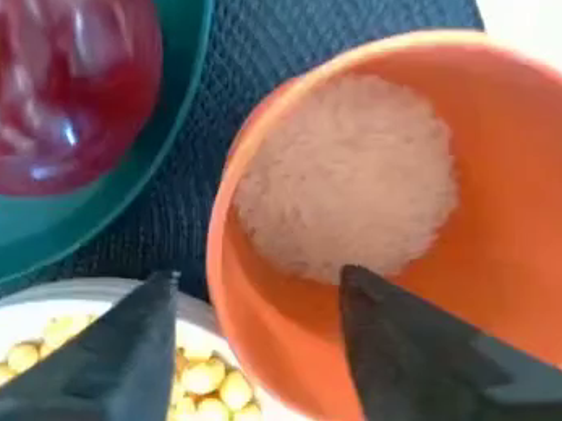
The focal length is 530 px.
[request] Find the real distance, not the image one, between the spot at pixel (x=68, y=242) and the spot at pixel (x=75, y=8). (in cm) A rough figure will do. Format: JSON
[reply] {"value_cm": 8}
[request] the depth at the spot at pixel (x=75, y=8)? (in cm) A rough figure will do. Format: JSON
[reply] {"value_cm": 10}
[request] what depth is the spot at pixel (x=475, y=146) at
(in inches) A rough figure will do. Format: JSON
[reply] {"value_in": 6}
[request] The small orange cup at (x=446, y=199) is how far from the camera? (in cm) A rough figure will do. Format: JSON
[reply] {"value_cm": 17}
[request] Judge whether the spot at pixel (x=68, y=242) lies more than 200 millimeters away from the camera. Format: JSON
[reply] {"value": false}
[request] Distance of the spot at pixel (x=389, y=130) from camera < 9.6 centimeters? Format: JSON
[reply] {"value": false}
